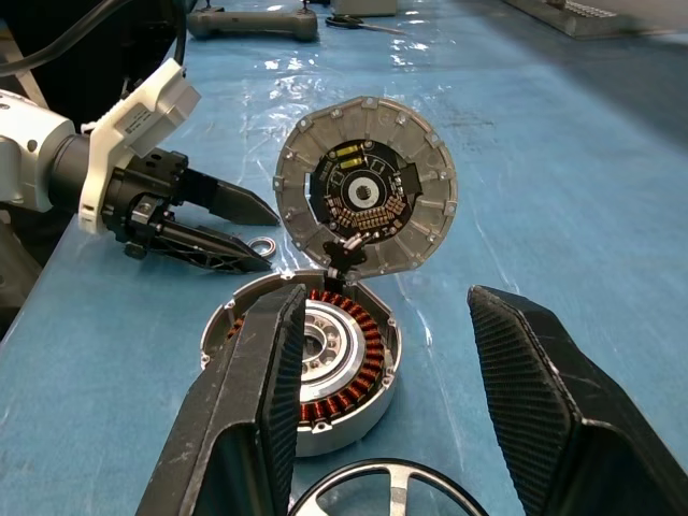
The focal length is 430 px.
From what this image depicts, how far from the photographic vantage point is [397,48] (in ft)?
2.143

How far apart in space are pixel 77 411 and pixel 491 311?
0.202 meters

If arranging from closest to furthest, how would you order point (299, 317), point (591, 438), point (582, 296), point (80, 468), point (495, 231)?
point (591, 438) < point (299, 317) < point (80, 468) < point (582, 296) < point (495, 231)

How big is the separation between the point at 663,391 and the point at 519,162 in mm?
237

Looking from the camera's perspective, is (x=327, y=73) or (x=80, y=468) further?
(x=327, y=73)

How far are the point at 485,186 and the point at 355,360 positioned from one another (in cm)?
23.0

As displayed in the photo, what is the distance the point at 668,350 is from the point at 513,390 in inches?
8.45

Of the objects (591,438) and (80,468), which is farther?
(80,468)

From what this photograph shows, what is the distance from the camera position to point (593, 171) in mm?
380

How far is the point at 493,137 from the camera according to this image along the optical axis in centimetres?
43.1

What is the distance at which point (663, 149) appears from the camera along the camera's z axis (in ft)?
1.342

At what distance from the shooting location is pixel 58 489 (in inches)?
6.86

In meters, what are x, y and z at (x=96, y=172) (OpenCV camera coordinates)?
(-0.138, -0.049, 0.238)

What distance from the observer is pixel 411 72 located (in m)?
0.573

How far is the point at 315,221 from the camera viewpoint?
0.745 feet

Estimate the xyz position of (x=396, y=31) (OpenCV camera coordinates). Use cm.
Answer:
(9.9, -39.5, 72.9)

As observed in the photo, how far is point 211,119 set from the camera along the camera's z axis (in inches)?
17.83

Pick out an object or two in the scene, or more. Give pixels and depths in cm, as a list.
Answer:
- spoked rotor (399,475): 16.1 cm
